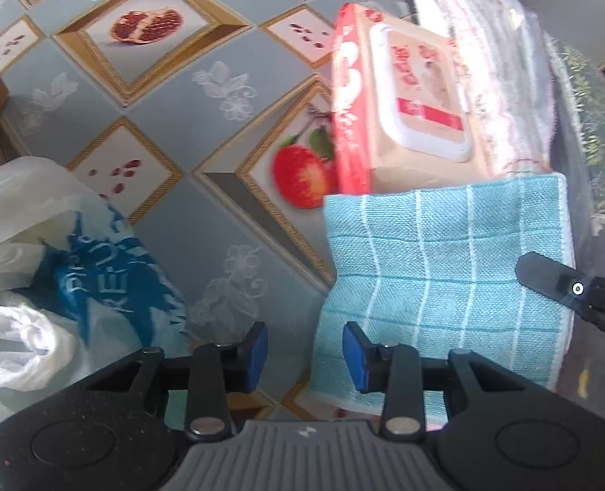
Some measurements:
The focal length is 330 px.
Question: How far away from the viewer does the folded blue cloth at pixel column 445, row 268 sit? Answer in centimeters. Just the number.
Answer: 15.2

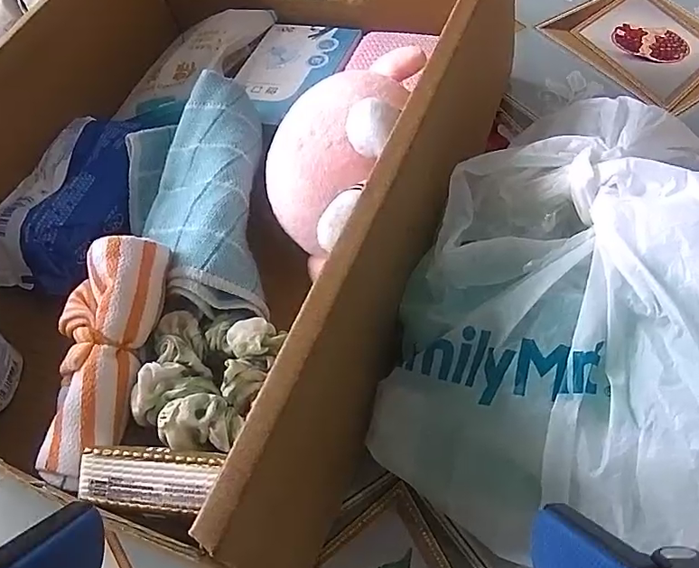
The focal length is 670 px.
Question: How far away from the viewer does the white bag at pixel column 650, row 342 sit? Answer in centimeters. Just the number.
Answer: 22.8

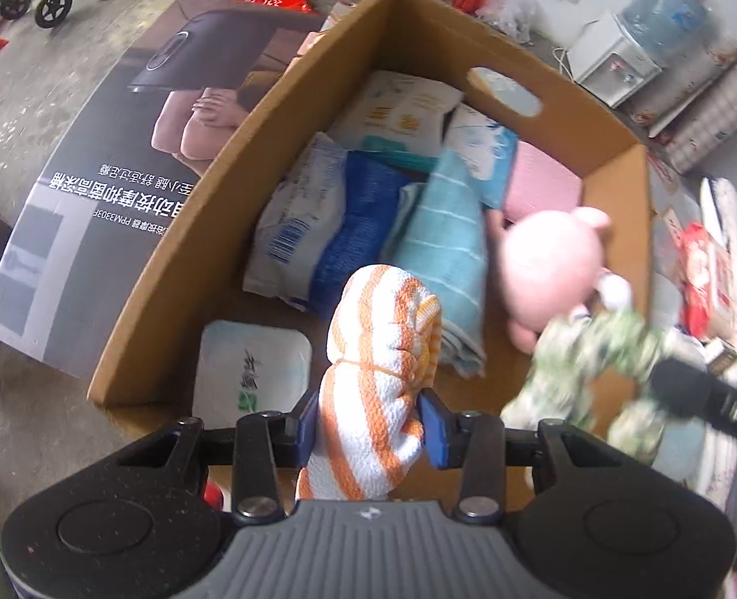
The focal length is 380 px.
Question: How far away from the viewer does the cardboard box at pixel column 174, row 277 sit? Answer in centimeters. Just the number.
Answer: 15.9

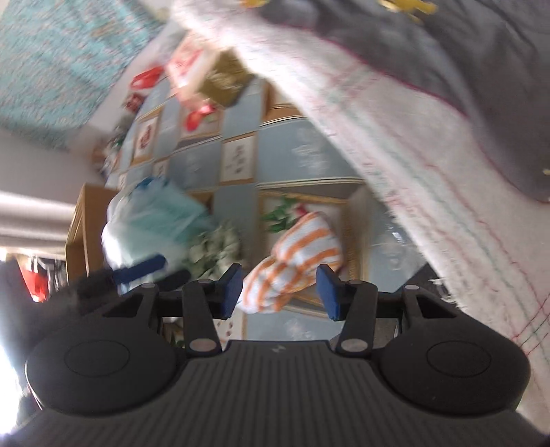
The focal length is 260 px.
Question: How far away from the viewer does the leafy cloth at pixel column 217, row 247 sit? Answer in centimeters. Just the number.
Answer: 30.0

